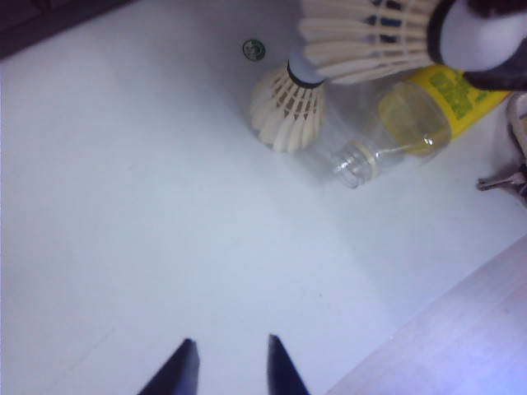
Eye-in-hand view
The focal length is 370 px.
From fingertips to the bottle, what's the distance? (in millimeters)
216 mm.
